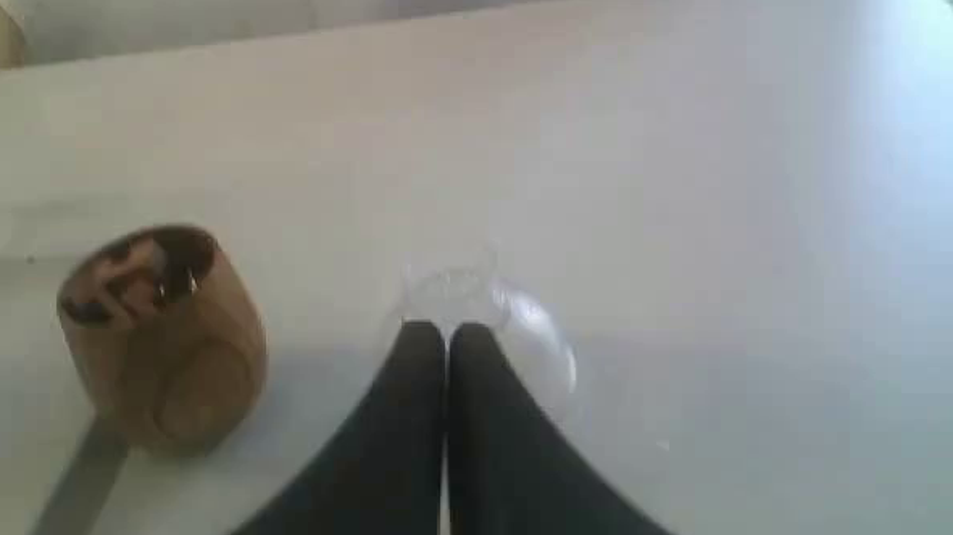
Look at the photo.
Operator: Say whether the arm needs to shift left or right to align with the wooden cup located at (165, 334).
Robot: Left
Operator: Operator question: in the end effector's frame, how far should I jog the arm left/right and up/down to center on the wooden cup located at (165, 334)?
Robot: Left by 3.9 in; down by 3.2 in
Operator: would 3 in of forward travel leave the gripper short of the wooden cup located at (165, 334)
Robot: Yes
